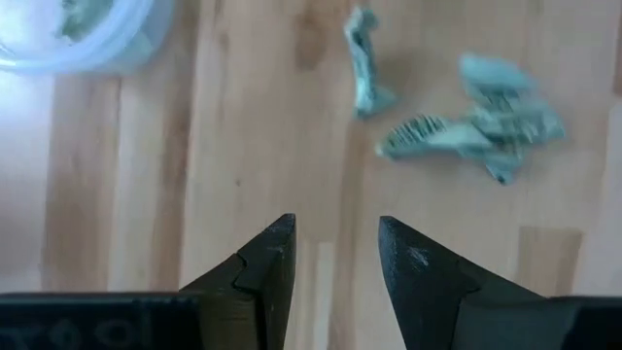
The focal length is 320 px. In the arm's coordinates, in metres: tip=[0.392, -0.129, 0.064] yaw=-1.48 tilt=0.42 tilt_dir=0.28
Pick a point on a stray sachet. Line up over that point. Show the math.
Stray sachet: at (376, 98)
Going straight down, the gripper lands at: (342, 220)
Offset right in the image ~ 0.019 m
Offset up in the image ~ 0.064 m
Image right, in the arm's axes = (cos(yaw), sin(yaw)) = (cos(-1.48), sin(-1.48)) = (0.091, -0.996)
Image up, in the arm's axes = (-sin(yaw), cos(yaw)) = (0.996, 0.091)
Move = offset right * image right + offset up * image up = 0.019 * (0.091, -0.996) + 0.064 * (0.996, 0.091) = (0.065, -0.013) m
Goal = tip + move = (0.392, -0.129) + (0.065, -0.013) = (0.457, -0.142) m
Distance to move = sqrt(0.065**2 + (-0.013)**2) = 0.066 m
Already lined up (within 0.02 m)? 0.066 >= 0.02, so no
